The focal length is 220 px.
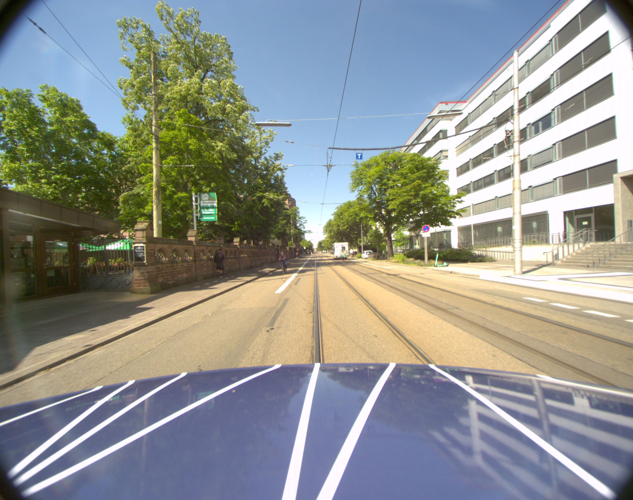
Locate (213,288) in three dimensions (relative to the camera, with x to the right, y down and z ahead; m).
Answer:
(-5.06, 1.77, 10.82)

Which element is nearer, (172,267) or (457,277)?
(172,267)

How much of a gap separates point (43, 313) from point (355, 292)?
31.3 feet

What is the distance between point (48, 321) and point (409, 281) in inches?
494

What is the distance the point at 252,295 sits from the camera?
930 cm

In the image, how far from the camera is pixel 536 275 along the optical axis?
433 inches

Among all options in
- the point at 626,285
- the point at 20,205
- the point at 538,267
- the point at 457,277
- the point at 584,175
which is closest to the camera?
the point at 20,205

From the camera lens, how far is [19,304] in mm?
6866

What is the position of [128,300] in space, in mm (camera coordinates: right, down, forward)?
(-6867, 1745, 8059)

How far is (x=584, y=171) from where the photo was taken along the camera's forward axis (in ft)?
57.6

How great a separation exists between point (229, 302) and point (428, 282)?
8.82 m

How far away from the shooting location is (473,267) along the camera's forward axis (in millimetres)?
16033

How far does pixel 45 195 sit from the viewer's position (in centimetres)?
2381

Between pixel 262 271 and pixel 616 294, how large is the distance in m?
18.9

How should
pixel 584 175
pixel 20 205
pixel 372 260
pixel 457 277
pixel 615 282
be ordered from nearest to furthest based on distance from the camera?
pixel 20 205, pixel 615 282, pixel 457 277, pixel 584 175, pixel 372 260

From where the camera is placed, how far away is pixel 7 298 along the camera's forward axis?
5735mm

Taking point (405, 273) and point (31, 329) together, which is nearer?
point (31, 329)

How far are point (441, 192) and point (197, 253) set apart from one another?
18.3 m

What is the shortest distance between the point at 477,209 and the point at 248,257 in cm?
2958

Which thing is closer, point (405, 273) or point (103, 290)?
point (103, 290)

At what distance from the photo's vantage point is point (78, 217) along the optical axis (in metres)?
7.47

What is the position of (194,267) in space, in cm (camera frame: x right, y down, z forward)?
(-665, 80, 1196)

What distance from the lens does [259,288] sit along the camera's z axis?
36.8 feet
